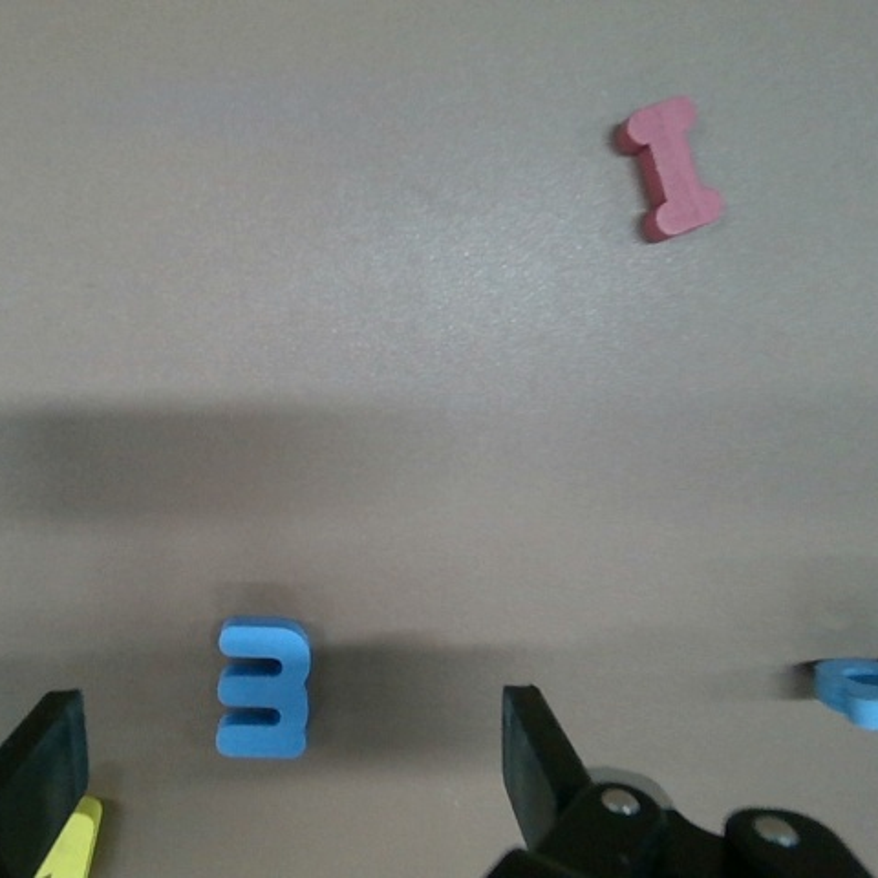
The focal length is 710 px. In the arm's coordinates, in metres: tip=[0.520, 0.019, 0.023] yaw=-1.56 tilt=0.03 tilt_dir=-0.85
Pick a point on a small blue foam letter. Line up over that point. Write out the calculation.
Small blue foam letter: at (262, 685)
Going straight down, the gripper lands at: (298, 664)
Gap right in the picture ≈ -0.009 m
Gap up in the picture ≈ -0.006 m
Picture right, in the arm's axes = (cos(yaw), sin(yaw)) = (cos(-1.56), sin(-1.56)) = (0.011, -1.000)
Picture up, in the arm's axes = (-sin(yaw), cos(yaw)) = (1.000, 0.011)
Move = gap right · picture right + gap up · picture up = -0.009 · (0.011, -1.000) + (-0.006) · (1.000, 0.011) = (-0.006, 0.009) m
New position = tip + move = (0.520, 0.019) + (-0.006, 0.009) = (0.514, 0.028) m
Distance to move = √((-0.006)² + 0.009²) = 0.011 m
Already lined up (within 0.02 m)? 0.011 < 0.02, so yes
